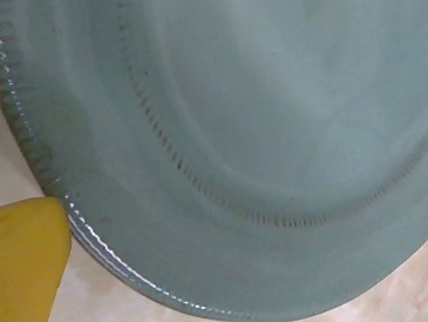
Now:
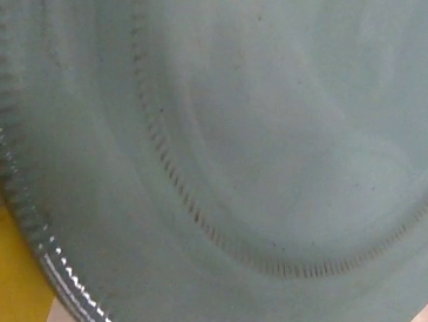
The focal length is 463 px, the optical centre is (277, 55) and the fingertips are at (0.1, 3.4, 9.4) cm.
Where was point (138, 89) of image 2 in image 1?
[124, 54]
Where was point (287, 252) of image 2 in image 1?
[268, 203]
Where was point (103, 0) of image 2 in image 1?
out of view
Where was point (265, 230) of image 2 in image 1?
[245, 183]
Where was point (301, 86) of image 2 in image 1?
[276, 58]
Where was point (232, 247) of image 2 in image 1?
[215, 195]
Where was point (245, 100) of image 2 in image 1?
[223, 68]
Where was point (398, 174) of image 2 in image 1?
[375, 140]
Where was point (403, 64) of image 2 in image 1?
[379, 41]
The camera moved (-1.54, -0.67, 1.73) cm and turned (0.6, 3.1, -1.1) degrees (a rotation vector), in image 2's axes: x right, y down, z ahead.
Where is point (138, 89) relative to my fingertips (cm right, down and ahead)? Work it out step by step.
Same point in image 1: (124, 54)
Lens distortion: small
Corrected for the turn = (124, 54) rotated by (-0.6, -3.1, 1.1) degrees = (96, 56)
Shift in x = 96 - 138 = -42 px
Pixels from centre = 96 - 277 = -181 px
Depth = (focal length * move right - pixels from centre * move ahead) / shift = (463 * (-1.54) - (-181) * 1.73) / (-42) = (-713.02 - (-313.13)) / (-42) = -399.89 / (-42) = 9.5 cm
Right of the camera = (x - centre x) * depth / focal length = (138 - 277) * 9.5 / 463 = -2.9 cm
Down from the camera = (y - centre y) * depth / focal length = (89 - 55) * 9.5 / 463 = 0.7 cm
From the fingertips = (right, down, depth) - fingertips = (-2.9, 0.7, 9.5) - (0.1, 3.4, 9.4) = (-3.0, -2.7, 0.1) cm
Between the fingers? no
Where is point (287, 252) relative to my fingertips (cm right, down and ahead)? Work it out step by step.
Same point in image 1: (268, 203)
Lens distortion: small
Corrected for the turn = (268, 203) rotated by (-0.6, -3.1, 1.1) degrees = (240, 208)
Shift in x = 240 - 287 = -47 px
Pixels from centre = 240 - 277 = -37 px
Depth = (focal length * move right - pixels from centre * move ahead) / shift = (463 * (-1.54) - (-37) * 1.73) / (-47) = (-713.02 - (-64.01)) / (-47) = -649.01 / (-47) = 13.8 cm
Right of the camera = (x - centre x) * depth / focal length = (287 - 277) * 13.8 / 463 = 0.3 cm
Down from the camera = (y - centre y) * depth / focal length = (252 - 55) * 13.8 / 463 = 5.9 cm
From the fingertips = (right, down, depth) - fingertips = (0.3, 5.9, 13.8) - (0.1, 3.4, 9.4) = (0.2, 2.5, 4.4) cm
Between the fingers? no
